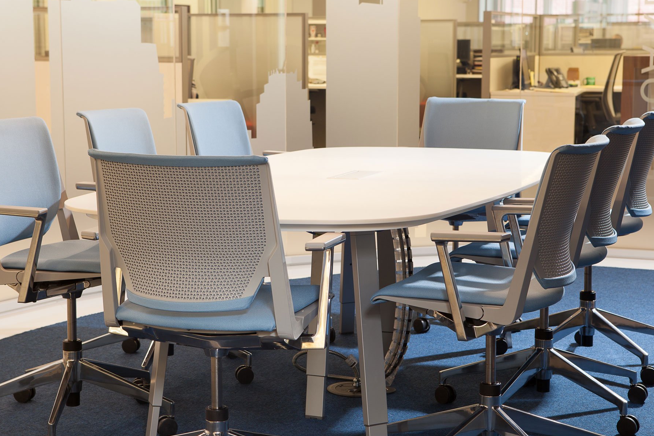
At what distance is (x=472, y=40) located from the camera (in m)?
5.99

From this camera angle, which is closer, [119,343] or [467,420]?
[467,420]

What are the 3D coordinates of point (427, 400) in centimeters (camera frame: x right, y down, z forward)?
(40, 73, 329)

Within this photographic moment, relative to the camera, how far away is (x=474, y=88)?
239 inches

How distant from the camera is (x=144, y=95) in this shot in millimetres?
5209

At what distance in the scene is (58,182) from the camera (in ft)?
11.3

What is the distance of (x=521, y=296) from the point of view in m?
2.39

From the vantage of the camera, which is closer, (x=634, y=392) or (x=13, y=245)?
(x=634, y=392)

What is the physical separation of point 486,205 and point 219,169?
1539mm

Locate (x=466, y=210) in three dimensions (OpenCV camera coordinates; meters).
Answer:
(0.46, -0.02, 2.69)

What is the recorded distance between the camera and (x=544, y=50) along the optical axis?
5959 millimetres

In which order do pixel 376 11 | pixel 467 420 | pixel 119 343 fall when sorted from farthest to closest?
pixel 376 11, pixel 119 343, pixel 467 420

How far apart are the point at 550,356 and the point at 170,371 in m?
1.62

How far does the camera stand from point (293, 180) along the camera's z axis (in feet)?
10.7

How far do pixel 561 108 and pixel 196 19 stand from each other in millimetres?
2671

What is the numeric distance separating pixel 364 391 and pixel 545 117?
3943 mm

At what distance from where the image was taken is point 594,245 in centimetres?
320

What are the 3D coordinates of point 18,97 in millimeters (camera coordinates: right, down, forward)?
(-1726, -675, 4593)

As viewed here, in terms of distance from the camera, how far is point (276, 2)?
5.73 metres

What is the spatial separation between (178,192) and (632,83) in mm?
4615

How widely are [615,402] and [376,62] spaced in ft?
11.4

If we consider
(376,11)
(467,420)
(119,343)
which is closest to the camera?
(467,420)

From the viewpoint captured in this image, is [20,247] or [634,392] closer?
[634,392]
